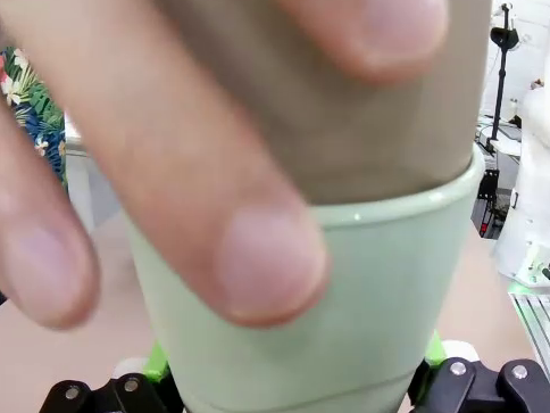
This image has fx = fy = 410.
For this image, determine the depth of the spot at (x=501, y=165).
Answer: approx. 77.5 inches
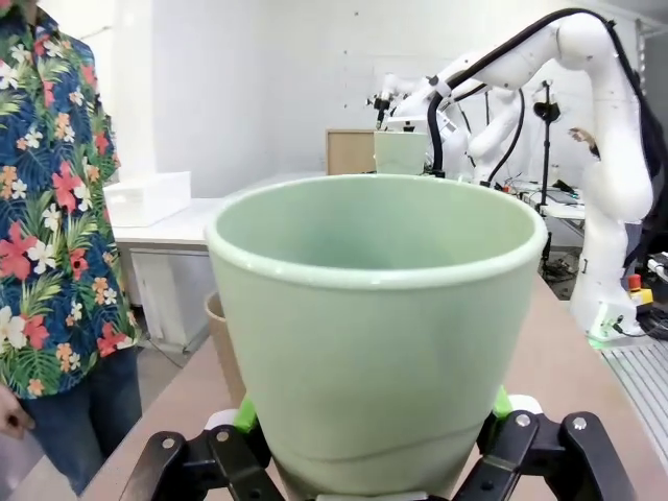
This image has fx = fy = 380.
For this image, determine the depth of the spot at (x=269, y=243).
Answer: approx. 4.1 inches
